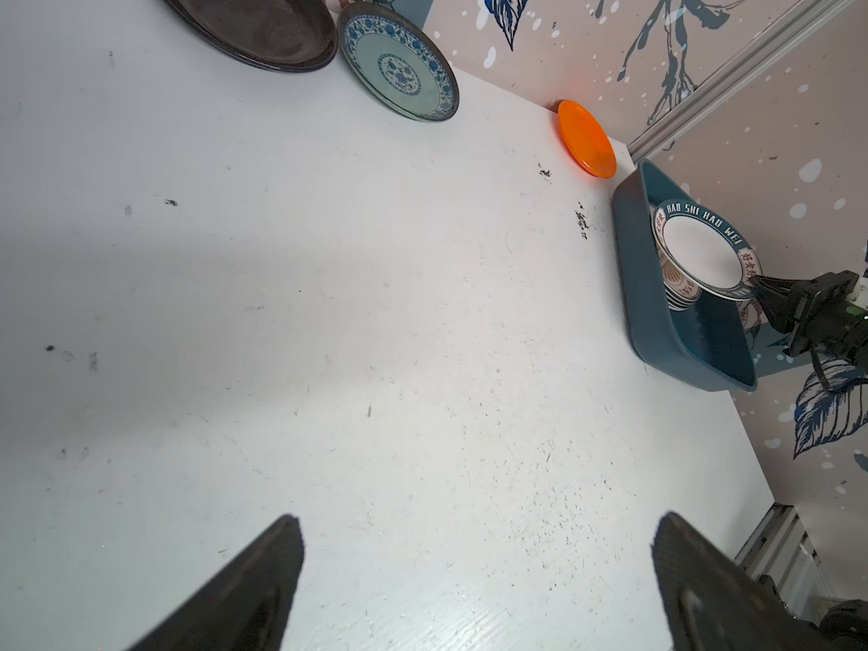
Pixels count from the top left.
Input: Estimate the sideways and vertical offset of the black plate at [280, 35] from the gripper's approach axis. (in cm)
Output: You'd move 18.2 cm to the left and 15.7 cm up.
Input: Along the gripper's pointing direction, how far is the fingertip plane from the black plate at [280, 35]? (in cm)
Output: Still 36.7 cm.
